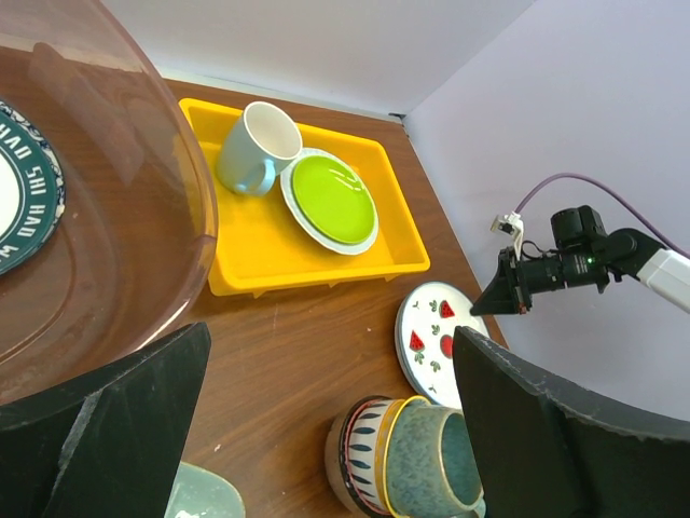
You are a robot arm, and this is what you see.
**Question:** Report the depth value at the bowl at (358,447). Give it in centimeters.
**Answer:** About 42.3 cm

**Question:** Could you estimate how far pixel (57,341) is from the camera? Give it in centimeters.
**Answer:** About 36.5 cm

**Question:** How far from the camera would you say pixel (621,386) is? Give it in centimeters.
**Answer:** About 79.5 cm

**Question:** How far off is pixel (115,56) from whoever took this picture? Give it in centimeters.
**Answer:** About 35.4 cm

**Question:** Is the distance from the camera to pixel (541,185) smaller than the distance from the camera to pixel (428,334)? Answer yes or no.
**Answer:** No

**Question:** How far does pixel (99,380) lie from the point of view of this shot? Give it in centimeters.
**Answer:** About 9.2 cm

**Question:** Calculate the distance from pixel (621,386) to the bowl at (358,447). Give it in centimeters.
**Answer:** About 63.3 cm

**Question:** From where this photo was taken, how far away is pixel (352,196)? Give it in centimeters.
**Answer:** About 67.1 cm

